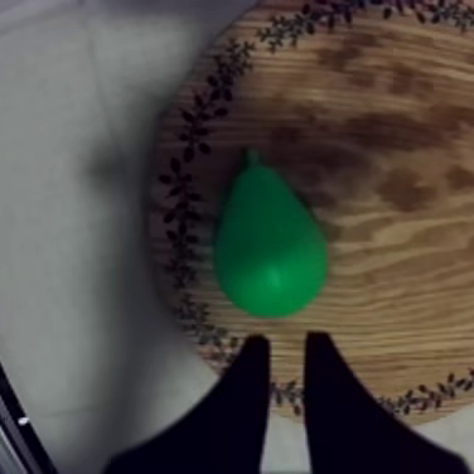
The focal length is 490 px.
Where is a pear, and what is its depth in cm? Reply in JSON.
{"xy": [270, 248], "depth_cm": 23.9}
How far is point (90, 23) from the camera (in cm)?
24.7
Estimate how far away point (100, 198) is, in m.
0.271
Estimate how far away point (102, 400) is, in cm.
30.0
